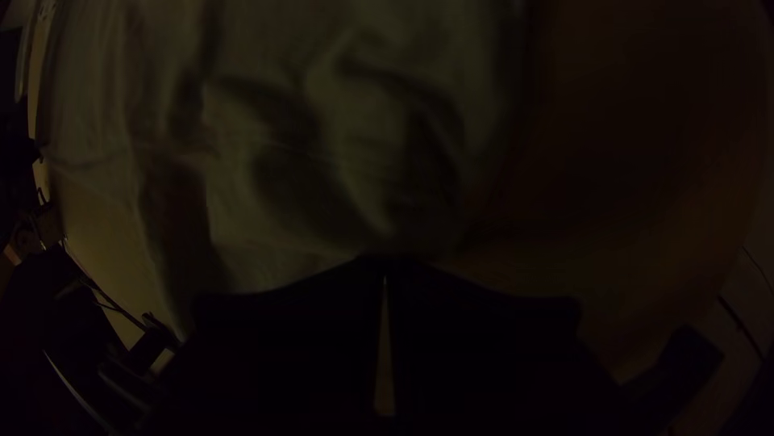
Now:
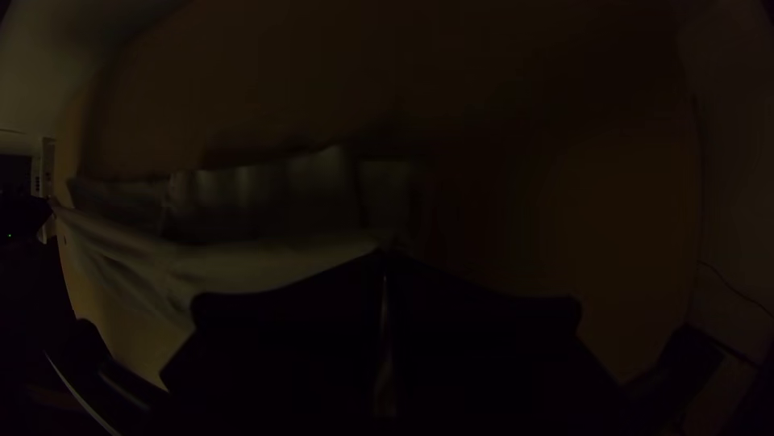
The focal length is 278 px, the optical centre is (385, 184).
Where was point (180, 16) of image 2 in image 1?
out of view
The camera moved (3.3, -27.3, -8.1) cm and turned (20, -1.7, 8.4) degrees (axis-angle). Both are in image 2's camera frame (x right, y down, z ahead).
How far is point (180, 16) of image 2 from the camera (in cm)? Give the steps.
Same point in image 1: out of view, so can't triangulate
Estimated depth ≈ 21.1 cm
